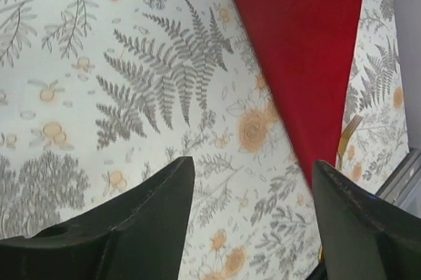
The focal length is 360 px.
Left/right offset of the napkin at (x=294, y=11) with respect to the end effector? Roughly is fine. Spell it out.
Forty-five millimetres right

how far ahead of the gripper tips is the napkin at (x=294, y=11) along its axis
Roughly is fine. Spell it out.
Two hundred seventy-nine millimetres

